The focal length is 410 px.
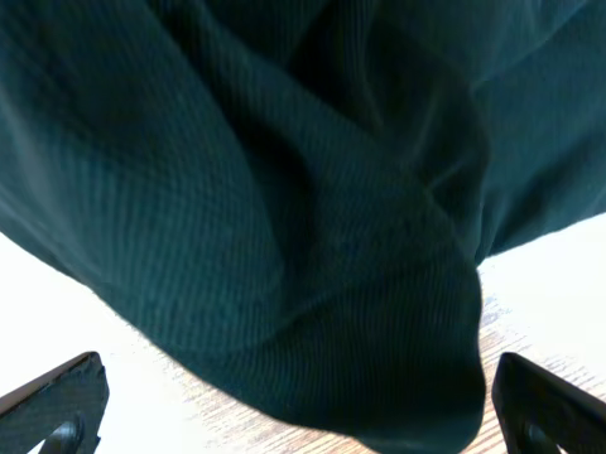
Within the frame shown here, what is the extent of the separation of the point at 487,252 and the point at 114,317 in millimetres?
145

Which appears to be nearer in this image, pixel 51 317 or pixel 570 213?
pixel 51 317

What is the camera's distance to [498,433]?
195 mm

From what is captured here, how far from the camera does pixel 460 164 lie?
120 millimetres

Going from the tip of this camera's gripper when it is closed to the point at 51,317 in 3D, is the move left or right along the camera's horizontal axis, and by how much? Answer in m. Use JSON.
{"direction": "left", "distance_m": 0.083}

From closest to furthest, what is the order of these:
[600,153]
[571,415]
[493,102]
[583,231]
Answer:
[571,415] → [493,102] → [600,153] → [583,231]

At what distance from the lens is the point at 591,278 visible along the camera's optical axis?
0.19 metres

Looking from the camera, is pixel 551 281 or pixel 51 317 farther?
pixel 551 281

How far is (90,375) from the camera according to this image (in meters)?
0.09

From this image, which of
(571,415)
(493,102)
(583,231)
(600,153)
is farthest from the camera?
(583,231)

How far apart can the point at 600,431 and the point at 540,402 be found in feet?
0.05

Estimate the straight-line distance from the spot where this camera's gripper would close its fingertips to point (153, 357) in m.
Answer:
0.08

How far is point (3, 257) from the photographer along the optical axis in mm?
128

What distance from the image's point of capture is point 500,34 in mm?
116

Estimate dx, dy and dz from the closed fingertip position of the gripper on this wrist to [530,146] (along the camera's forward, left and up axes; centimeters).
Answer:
(4.9, -8.2, 6.2)

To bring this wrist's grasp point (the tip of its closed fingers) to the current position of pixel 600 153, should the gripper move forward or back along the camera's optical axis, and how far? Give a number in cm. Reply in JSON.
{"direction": "forward", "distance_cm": 5.7}

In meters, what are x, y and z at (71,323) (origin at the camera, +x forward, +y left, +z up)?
(0.138, 0.078, -0.033)

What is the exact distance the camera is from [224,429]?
0.531 feet

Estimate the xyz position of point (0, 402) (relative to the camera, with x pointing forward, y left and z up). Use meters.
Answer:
(0.068, 0.051, -0.030)

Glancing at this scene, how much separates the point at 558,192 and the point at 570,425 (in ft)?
0.37

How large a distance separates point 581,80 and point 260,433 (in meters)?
0.18

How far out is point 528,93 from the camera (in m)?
0.14

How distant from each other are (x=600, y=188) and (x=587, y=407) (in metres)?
0.13

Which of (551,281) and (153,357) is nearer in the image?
(153,357)

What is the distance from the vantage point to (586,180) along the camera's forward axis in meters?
0.16

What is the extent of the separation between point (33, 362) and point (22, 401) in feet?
0.28

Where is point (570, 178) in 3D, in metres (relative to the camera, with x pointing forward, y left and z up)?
(0.155, -0.102, 0.019)
